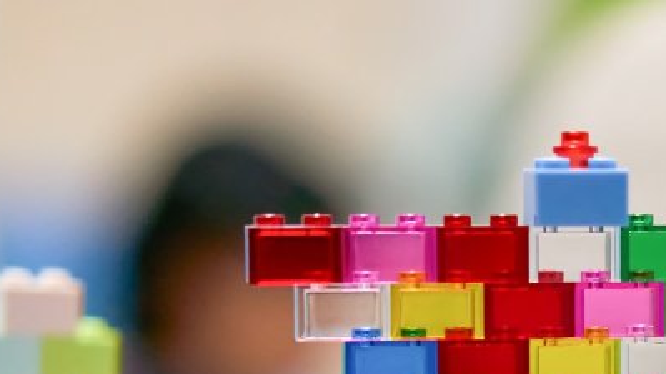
How long is the red lego brick at (293, 250) from one end to the other, in metres? Number only. -> 0.016
